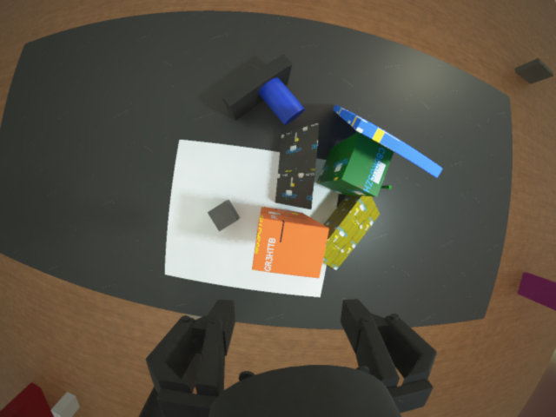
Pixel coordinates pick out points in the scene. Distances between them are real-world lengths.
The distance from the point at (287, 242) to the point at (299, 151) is 7 in.
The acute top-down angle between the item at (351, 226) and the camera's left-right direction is 51°.
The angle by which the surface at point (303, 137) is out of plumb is 23°.
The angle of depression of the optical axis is 85°.
